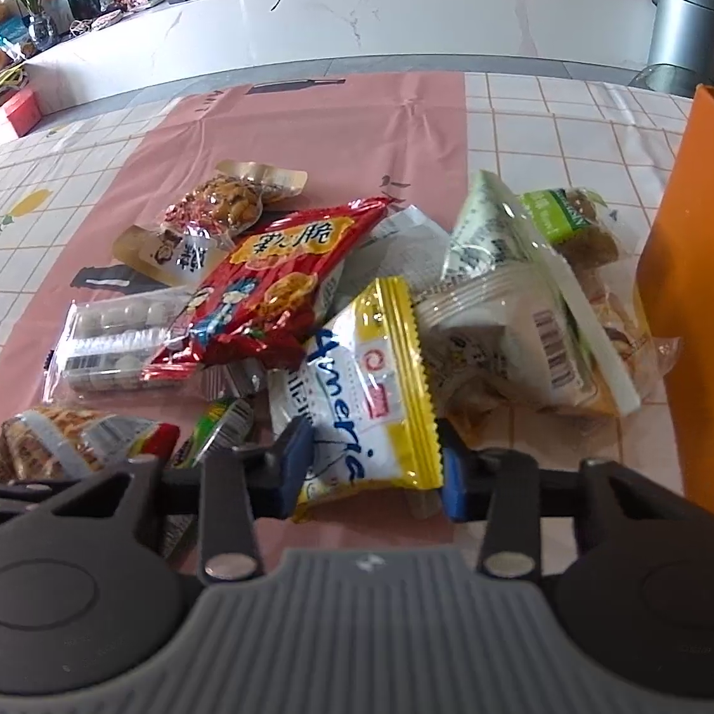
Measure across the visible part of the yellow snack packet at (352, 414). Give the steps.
Real size ≈ 5.8 cm
Edge pixels: (332, 318), (368, 488)
Apparent size = sqrt((368 - 332)^2 + (488 - 318)^2) = 174 px
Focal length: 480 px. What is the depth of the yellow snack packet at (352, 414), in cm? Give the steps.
Depth = focal length * real size / apparent size = 480 * 5.8 / 174 = 16.0 cm
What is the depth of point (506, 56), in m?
1.403
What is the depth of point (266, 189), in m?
0.293
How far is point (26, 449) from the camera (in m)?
0.142
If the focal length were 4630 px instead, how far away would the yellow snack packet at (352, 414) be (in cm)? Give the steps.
Depth = focal length * real size / apparent size = 4630 * 5.8 / 174 = 154.3 cm
